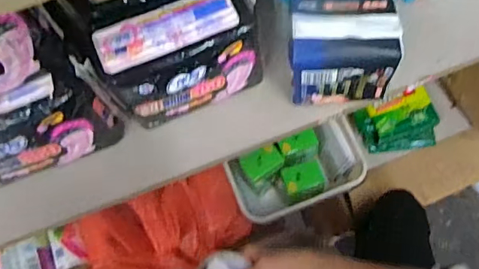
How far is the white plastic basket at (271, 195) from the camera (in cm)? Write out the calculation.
Opposite edges: (235, 198), (361, 145)
Physical size ≈ 24.8 cm
Size in the image = √((361 − 235)² + (198 − 145)²) = 137 px
Focal length ≈ 450 px
Depth = focal length × physical size / size in the image = 450 × 24.8 / 137 = 81.5 cm
